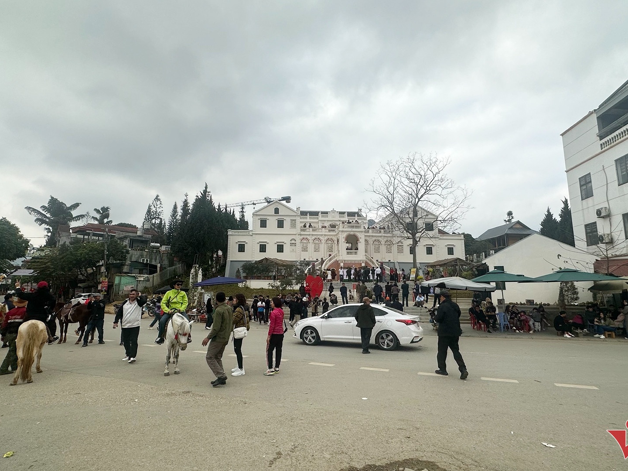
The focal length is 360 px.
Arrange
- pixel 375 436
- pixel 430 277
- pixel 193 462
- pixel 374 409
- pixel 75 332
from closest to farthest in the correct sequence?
pixel 193 462, pixel 375 436, pixel 374 409, pixel 75 332, pixel 430 277

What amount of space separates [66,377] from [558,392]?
881 cm

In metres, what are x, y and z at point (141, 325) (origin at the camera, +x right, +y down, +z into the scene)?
(-9.32, 4.90, 19.55)

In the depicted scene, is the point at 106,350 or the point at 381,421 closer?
the point at 381,421

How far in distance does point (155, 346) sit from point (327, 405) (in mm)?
8214

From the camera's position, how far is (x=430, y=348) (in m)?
11.6

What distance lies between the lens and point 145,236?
6117 cm

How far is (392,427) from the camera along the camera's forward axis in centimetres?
441

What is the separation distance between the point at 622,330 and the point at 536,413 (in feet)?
48.6

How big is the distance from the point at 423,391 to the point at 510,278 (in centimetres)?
1236

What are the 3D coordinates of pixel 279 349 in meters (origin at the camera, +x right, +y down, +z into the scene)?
(-0.72, 2.38, 7.53)

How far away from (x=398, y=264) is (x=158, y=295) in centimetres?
3523

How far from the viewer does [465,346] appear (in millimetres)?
12574

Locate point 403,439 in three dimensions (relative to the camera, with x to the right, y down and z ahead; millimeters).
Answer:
(991, 2260, 4023)

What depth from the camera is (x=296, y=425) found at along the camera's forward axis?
441 centimetres

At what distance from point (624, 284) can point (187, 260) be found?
144ft

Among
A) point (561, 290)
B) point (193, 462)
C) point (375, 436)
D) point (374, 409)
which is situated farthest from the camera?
point (561, 290)

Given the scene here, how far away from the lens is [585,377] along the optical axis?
24.4 ft

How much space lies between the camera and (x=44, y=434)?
4056 mm

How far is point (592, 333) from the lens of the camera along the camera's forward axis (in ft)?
52.2

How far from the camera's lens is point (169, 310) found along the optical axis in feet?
30.1

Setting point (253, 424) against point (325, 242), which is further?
point (325, 242)

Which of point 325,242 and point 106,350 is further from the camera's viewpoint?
point 325,242
